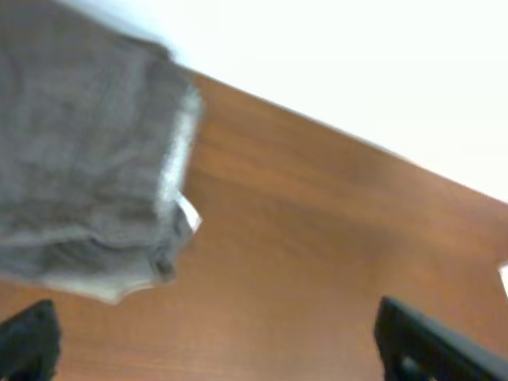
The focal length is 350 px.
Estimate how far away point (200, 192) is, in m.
0.48
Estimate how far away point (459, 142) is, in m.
0.57
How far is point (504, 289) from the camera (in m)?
0.67
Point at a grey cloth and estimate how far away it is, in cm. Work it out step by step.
Position in the image: (36, 183)
Edge pixels: (15, 278), (104, 26)
Span in pixels = sqrt((104 - 15)^2 + (278 - 26)^2) = 267 px
True span ≈ 29.3 cm
Depth = focal length * true span / span in pixels = 350 * 29.3 / 267 = 38.4 cm
